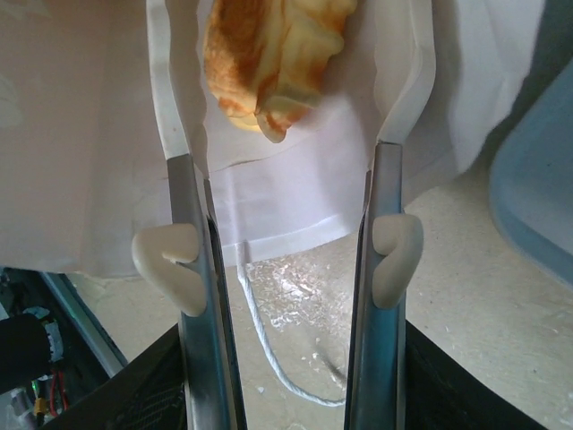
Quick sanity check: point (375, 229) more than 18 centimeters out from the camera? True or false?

False

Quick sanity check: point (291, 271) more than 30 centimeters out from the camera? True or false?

False

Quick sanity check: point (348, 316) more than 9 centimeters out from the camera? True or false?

True

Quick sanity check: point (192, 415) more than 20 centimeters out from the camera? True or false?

False

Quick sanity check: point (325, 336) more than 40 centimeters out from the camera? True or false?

False

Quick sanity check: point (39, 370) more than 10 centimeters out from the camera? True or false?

True

